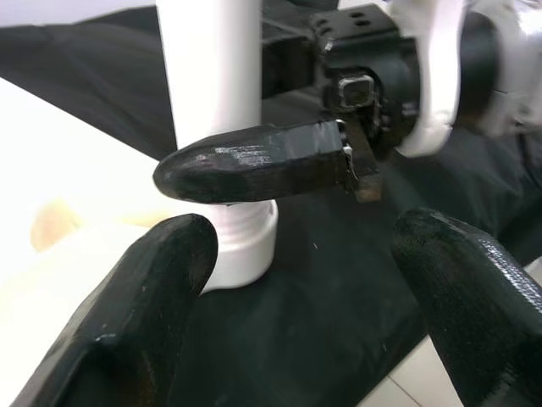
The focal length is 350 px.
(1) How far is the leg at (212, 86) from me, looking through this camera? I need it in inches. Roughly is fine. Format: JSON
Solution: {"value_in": 5}
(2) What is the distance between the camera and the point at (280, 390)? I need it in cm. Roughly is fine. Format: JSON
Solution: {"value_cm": 18}
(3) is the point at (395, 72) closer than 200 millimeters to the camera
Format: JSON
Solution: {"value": true}
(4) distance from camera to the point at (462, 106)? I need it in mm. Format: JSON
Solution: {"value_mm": 131}
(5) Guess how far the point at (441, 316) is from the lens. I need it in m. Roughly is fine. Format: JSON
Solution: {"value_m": 0.07}
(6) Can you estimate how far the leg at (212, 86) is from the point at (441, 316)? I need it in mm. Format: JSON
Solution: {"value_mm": 105}
